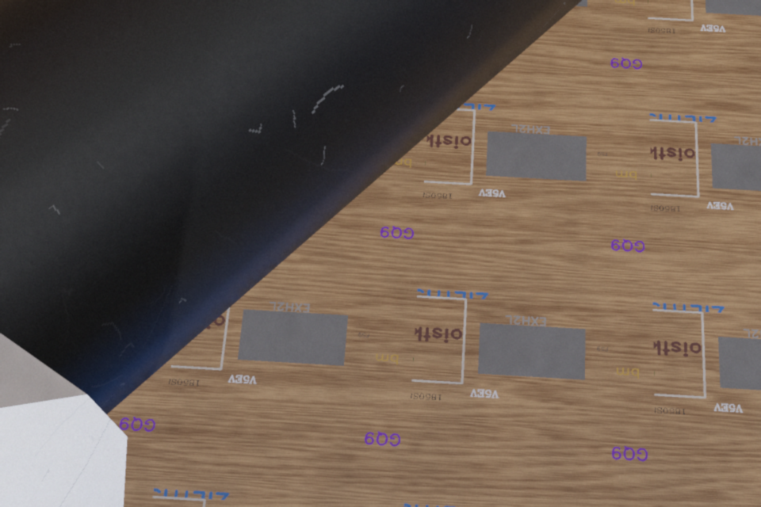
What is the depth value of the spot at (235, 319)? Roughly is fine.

165cm

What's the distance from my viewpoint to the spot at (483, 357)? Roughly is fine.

163cm

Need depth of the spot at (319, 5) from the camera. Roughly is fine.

37cm

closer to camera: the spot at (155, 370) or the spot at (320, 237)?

the spot at (155, 370)

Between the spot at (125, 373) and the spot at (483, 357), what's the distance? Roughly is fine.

131cm

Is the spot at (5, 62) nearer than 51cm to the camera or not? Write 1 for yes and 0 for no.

1

